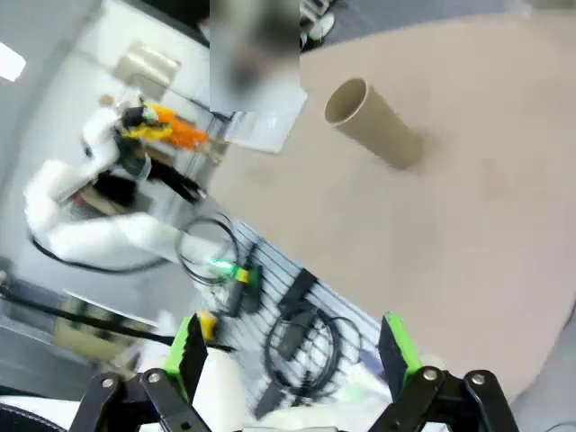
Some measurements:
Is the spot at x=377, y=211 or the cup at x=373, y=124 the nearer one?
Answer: the cup at x=373, y=124
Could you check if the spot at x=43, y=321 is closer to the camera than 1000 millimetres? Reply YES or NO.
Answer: NO
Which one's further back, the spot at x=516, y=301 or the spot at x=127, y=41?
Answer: the spot at x=127, y=41
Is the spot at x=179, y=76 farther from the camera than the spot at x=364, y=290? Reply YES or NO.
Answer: YES
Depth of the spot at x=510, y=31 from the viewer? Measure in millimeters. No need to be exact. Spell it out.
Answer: four hundred two millimetres
